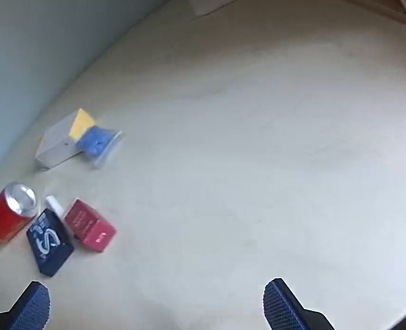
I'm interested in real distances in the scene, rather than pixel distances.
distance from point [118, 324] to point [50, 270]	12.7 cm
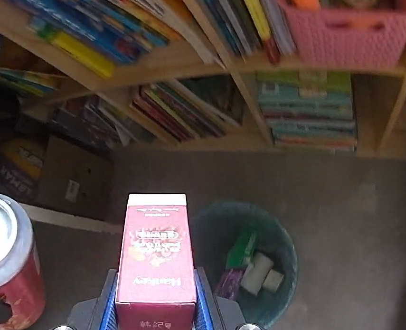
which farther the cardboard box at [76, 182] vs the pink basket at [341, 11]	the cardboard box
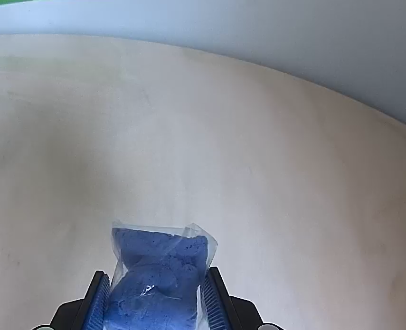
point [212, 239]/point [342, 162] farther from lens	point [342, 162]
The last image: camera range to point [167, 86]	34.2 cm
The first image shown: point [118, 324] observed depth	22.3 cm
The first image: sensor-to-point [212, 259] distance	22.1 cm
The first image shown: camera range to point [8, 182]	53.0 cm
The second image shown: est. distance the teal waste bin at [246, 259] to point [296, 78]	40.0 cm
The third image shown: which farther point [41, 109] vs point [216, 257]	point [41, 109]
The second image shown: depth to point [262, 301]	55.7 cm
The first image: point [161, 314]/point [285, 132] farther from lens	point [285, 132]
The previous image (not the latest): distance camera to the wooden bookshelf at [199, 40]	38.3 cm
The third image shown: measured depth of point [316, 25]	32.8 cm
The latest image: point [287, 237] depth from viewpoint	21.5 cm
